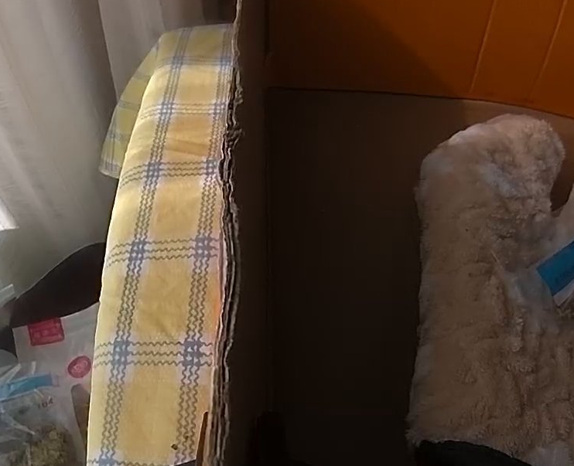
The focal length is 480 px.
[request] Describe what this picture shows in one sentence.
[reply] An open cardboard box holds a fluffy cream-coloured item, with a yellow and blue checked cloth, plastic bags and a pale curtain to its left.
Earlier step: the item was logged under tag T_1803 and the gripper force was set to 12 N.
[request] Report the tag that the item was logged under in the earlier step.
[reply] The item was logged under tag T_1803.
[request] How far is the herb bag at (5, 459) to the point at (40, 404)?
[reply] 65 mm.
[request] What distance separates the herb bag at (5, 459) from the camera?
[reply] 345 mm.
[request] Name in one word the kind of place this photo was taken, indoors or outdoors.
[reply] Indoors
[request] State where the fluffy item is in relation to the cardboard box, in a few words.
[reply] Inside the cardboard box
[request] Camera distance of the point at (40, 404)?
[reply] 373 mm.
